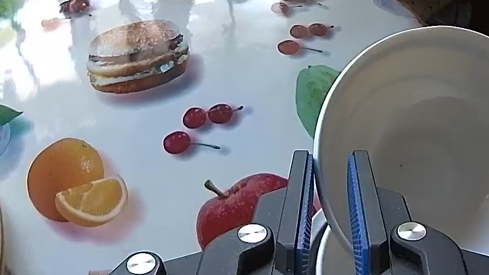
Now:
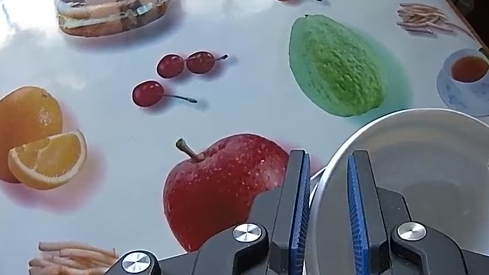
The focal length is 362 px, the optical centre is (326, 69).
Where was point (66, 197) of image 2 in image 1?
[111, 232]
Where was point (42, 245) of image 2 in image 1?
[91, 273]
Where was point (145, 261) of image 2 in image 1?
on the gripper
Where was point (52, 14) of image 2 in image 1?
[82, 72]
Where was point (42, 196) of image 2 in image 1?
[89, 232]
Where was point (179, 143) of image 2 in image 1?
[207, 184]
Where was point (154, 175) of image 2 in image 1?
[187, 211]
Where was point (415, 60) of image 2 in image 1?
hidden
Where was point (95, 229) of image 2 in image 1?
hidden
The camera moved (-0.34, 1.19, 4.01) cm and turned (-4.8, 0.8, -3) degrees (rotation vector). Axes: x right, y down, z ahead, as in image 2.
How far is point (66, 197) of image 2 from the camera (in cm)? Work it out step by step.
In image 1: (111, 232)
Lens distortion: too large to triangulate
Depth by eye ≈ 15.2 cm
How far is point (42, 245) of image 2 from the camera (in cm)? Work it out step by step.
In image 1: (91, 273)
Lens distortion: too large to triangulate
Depth by eye ≈ 13.1 cm
